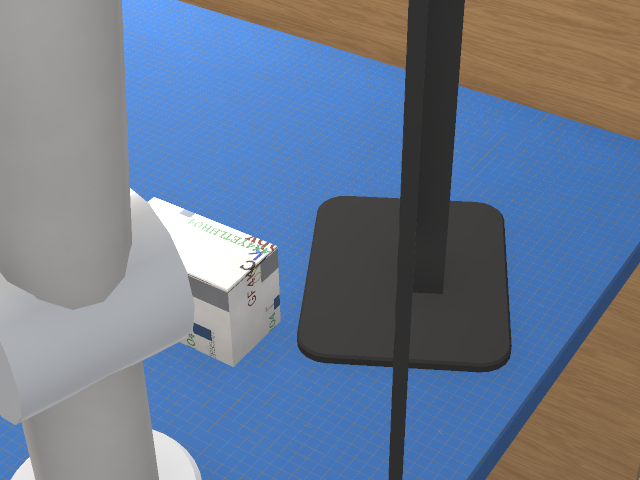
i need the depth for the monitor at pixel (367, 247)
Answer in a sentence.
The distance from the camera to the monitor at pixel (367, 247) is 987 millimetres.
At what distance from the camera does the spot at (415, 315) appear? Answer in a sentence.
From where the picture was taken, the spot at (415, 315) is about 915 millimetres away.
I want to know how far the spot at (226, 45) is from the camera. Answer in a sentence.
In camera coordinates, the spot at (226, 45) has a depth of 1314 millimetres.
